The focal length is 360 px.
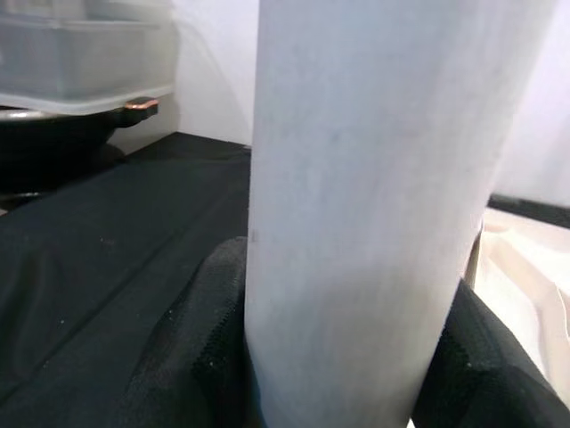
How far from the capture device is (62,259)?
0.301 meters

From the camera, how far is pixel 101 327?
252 millimetres

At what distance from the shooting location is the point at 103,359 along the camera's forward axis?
0.233m

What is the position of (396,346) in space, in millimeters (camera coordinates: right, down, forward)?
(17, 21, 56)

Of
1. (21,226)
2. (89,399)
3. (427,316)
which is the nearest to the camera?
(427,316)

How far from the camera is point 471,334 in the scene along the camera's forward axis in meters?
0.061

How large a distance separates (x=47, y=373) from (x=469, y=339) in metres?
0.248

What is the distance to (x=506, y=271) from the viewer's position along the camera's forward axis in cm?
35.3

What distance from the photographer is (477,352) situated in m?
0.058

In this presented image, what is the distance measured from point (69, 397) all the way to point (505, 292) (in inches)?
13.81

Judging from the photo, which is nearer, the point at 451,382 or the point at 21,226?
the point at 451,382

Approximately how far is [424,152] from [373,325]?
26 millimetres

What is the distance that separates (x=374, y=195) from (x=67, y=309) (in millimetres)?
279

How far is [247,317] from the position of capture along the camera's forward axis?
64 millimetres

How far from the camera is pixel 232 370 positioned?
6.1cm

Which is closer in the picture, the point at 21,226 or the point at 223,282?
the point at 223,282

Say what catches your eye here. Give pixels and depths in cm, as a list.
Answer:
- leg (373,205): 5.1 cm

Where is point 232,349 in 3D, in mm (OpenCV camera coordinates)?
(-9, 24, 61)
